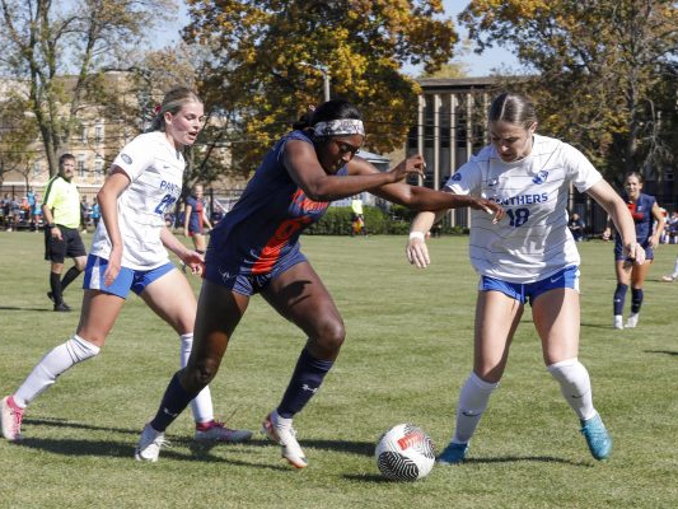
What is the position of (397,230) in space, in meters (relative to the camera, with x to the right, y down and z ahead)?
(2.90, -1.16, 54.14)

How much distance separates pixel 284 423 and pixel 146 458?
852 mm

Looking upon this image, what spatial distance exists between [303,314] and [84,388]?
367 cm

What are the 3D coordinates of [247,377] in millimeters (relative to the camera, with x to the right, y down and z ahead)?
(-826, 1108, 9878)

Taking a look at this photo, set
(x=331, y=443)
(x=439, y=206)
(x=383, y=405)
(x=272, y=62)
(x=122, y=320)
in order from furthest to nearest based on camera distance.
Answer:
(x=272, y=62), (x=122, y=320), (x=383, y=405), (x=331, y=443), (x=439, y=206)

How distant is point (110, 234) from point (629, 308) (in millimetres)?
12307

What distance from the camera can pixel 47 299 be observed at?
18.0 m

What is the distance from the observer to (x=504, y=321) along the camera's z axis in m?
6.32

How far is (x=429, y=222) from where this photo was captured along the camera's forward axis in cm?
602

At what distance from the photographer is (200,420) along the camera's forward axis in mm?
7191

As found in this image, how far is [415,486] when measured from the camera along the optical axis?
5940mm

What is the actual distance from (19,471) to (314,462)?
1.70m

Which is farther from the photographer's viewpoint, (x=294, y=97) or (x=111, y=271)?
(x=294, y=97)

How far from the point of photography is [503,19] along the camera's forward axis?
4997 cm

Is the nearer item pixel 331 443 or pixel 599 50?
pixel 331 443

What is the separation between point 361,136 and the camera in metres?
5.73

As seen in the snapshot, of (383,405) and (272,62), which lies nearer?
(383,405)

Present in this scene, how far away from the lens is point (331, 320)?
6164 mm

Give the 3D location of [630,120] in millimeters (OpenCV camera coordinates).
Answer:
(14116, -6503, 52974)

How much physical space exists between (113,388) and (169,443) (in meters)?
2.27

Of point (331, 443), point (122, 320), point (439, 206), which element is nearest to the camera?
point (439, 206)

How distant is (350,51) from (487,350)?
130 feet

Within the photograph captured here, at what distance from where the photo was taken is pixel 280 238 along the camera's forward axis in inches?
239
